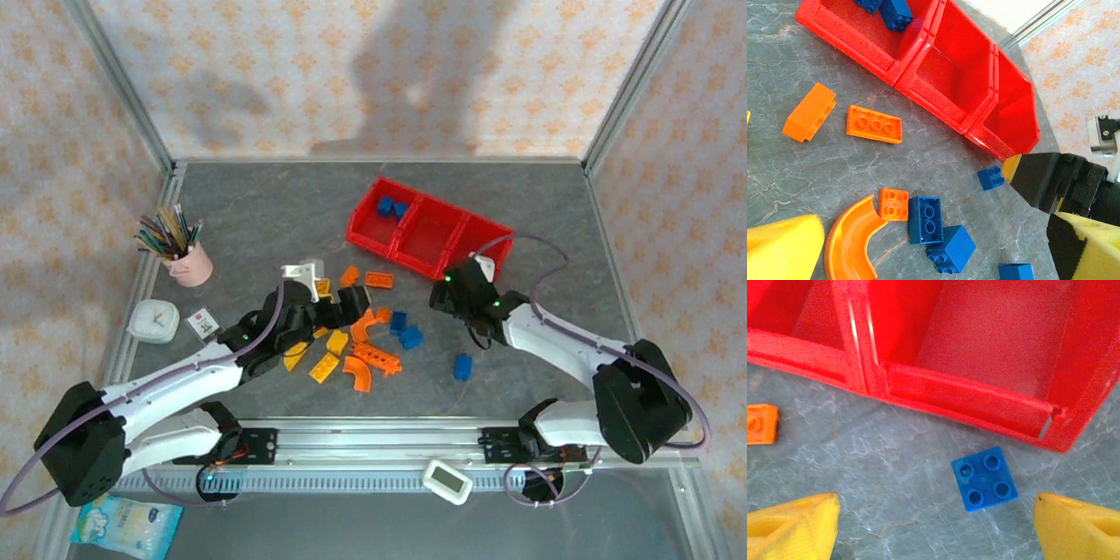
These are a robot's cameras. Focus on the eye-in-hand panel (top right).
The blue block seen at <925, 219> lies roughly 16.6 centimeters from the fingertips.
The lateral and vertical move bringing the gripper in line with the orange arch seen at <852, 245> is 7.0 centimeters left and 9.5 centimeters down.
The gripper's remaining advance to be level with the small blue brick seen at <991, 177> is 22.3 centimeters.
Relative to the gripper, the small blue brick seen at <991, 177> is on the right.
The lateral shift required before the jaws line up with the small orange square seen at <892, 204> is 4.3 centimeters left.
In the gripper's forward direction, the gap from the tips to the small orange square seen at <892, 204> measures 11.8 centimeters.
